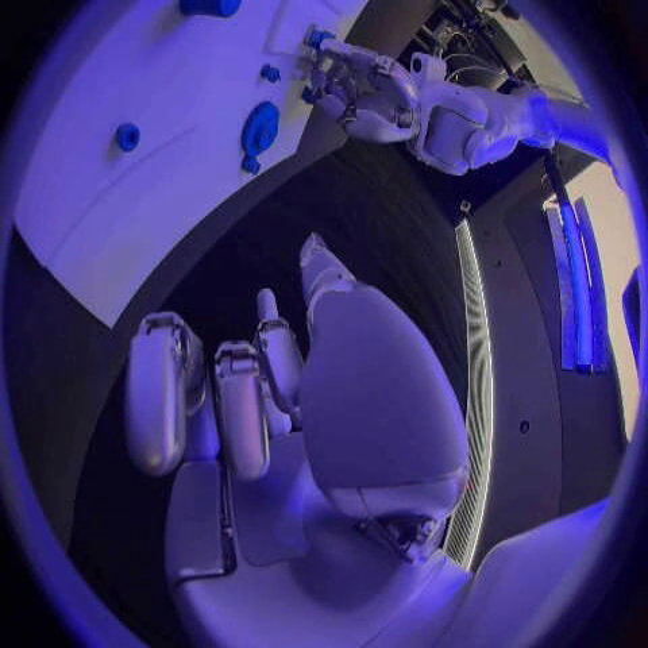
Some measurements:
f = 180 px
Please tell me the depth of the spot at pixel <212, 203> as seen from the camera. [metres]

Close to 0.191 metres.

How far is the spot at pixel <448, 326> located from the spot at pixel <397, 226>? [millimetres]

About 720 millimetres apart.

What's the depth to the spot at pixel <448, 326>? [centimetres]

Estimated at 118.3 centimetres.

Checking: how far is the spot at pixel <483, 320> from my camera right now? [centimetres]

The camera is 121.1 centimetres from the spot at pixel <483, 320>.

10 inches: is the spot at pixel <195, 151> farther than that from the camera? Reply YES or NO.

NO

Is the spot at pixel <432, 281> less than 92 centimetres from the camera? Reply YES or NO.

NO

